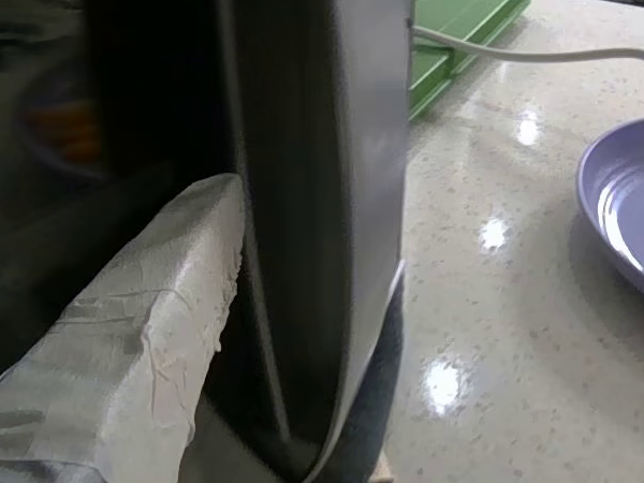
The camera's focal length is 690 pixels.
point (441, 363) depth from viewpoint: 302 mm
point-to-point distance point (437, 79)–point (561, 468): 283 mm
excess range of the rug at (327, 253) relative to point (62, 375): not found
